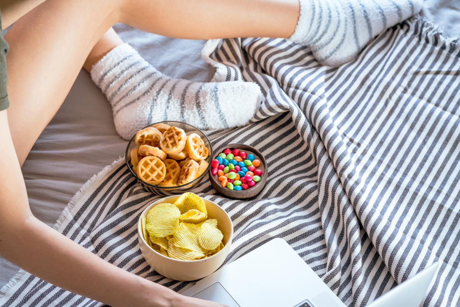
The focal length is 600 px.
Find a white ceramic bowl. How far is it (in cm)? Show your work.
Pixel: (192, 265)
Endpoints: (148, 263), (232, 230)
Size in the image = sqrt((232 - 148)^2 + (263 - 230)^2) = 90 px
Actual size: about 12.9 cm
Depth = focal length * actual size / size in the image = 600 * 12.9 / 90 = 86.0 cm
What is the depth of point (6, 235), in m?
0.76
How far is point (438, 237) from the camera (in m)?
0.94
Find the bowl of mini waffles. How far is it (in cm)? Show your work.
Pixel: (169, 157)
Endpoints: (126, 159), (211, 154)
Size in the image = sqrt((211 - 126)^2 + (159 - 154)^2) = 85 px
Actual size: about 13.8 cm
Depth = focal length * actual size / size in the image = 600 * 13.8 / 85 = 97.4 cm
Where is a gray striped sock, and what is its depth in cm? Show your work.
Pixel: (169, 96)
Endpoints: (93, 81), (255, 111)
Size in the image = sqrt((255 - 93)^2 + (111 - 81)^2) = 165 px
Actual size: about 29.4 cm
Depth = focal length * actual size / size in the image = 600 * 29.4 / 165 = 106.9 cm
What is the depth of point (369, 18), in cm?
115.0
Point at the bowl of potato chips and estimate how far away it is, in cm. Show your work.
Pixel: (184, 236)
Endpoints: (137, 232), (230, 240)
Size in the image = sqrt((230 - 137)^2 + (240 - 232)^2) = 93 px
Actual size: about 13.5 cm
Depth = focal length * actual size / size in the image = 600 * 13.5 / 93 = 87.1 cm
